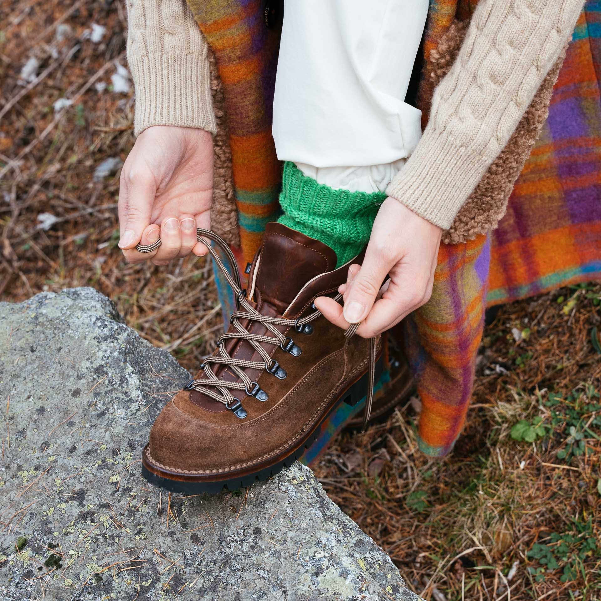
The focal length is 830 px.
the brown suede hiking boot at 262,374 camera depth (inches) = 33
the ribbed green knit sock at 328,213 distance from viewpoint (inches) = 32
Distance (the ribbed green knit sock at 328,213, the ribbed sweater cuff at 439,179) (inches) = 5
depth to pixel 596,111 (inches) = 39
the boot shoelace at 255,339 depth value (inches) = 33
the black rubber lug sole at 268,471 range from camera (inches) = 32
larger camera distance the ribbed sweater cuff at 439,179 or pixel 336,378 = pixel 336,378
